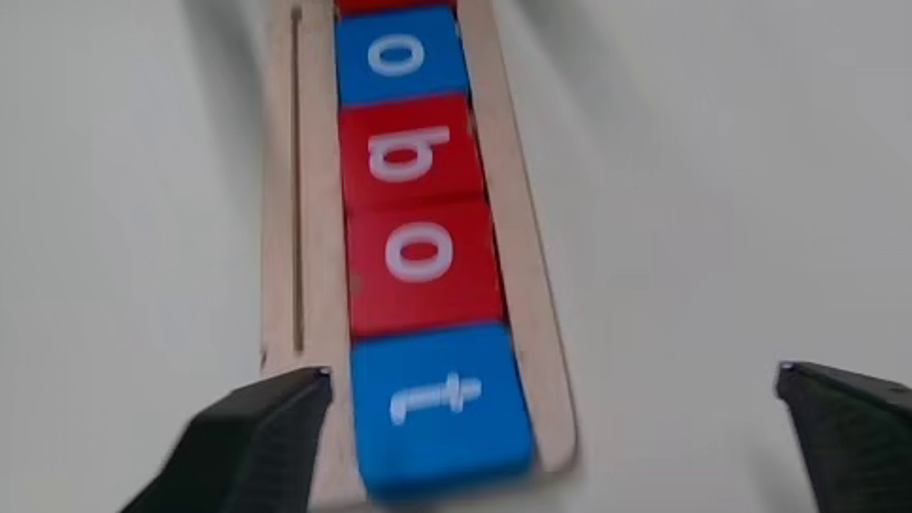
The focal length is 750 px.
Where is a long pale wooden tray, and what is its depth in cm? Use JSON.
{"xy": [306, 329], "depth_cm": 15.3}
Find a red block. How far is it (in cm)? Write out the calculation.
Pixel: (420, 263)
Endpoints: (350, 277), (495, 257)
Size in the image = sqrt((495 - 350)^2 + (277 - 257)^2) = 146 px
Physical size: about 3.0 cm
Depth = focal length * physical size / size in the image = 750 * 3.0 / 146 = 15.4 cm
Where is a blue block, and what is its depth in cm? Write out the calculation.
Pixel: (440, 410)
Endpoints: (355, 425), (522, 399)
Size in the image = sqrt((522 - 355)^2 + (425 - 399)^2) = 169 px
Physical size: about 3.1 cm
Depth = focal length * physical size / size in the image = 750 * 3.1 / 169 = 13.8 cm
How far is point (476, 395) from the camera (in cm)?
13.9
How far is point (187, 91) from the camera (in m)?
0.188
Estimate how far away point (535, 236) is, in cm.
16.1
